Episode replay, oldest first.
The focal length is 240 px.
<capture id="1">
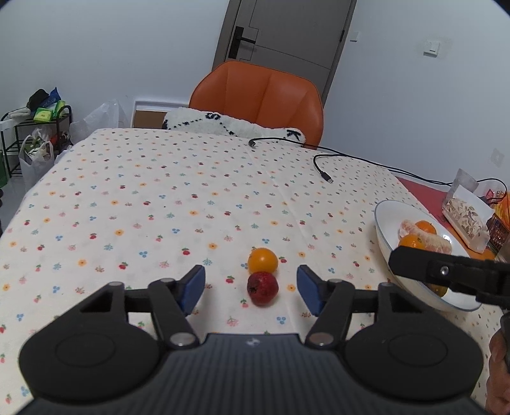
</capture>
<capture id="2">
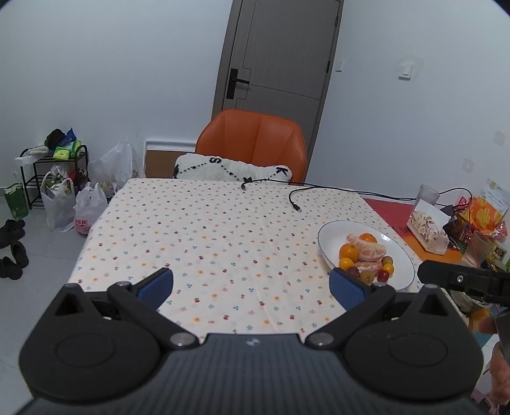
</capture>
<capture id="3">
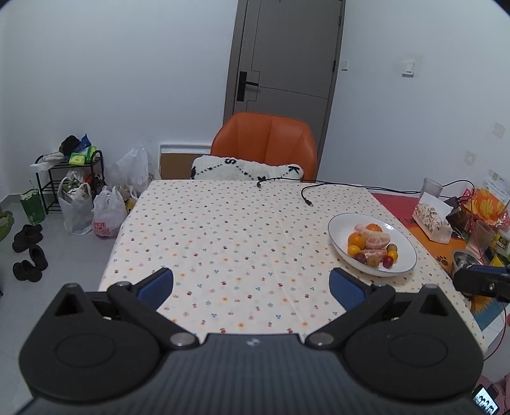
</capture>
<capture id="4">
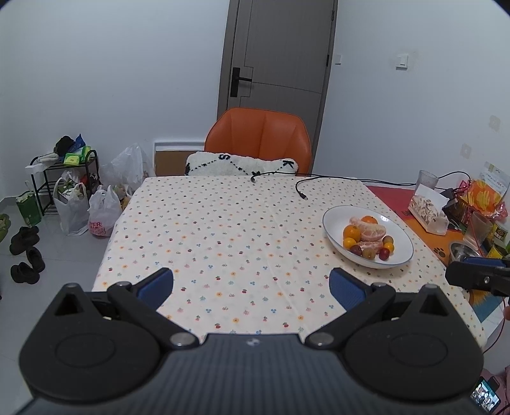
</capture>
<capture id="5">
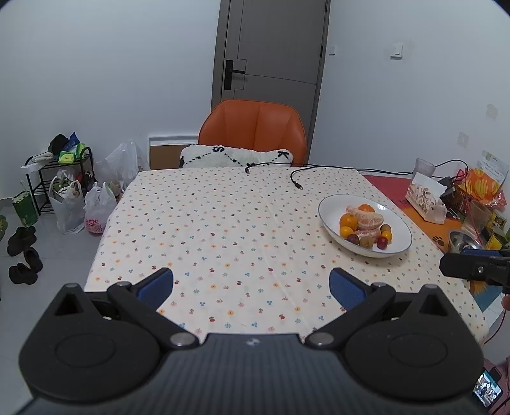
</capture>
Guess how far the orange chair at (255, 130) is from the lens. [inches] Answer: 41.6
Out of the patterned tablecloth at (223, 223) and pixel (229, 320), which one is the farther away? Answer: patterned tablecloth at (223, 223)
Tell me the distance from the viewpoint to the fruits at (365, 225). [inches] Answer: 17.4
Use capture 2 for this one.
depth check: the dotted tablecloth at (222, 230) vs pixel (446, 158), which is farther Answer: pixel (446, 158)
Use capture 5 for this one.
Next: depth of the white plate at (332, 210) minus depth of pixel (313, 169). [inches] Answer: -10.5
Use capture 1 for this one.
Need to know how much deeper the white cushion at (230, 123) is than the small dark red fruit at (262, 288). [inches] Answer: 22.4
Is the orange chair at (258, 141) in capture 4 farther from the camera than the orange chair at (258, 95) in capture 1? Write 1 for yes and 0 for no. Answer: 1
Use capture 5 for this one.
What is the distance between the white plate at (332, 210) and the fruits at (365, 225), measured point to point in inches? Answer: 3.1
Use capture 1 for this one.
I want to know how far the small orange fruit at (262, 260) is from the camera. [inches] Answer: 7.4
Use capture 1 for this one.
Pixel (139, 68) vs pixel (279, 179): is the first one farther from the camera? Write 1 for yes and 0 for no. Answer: 1
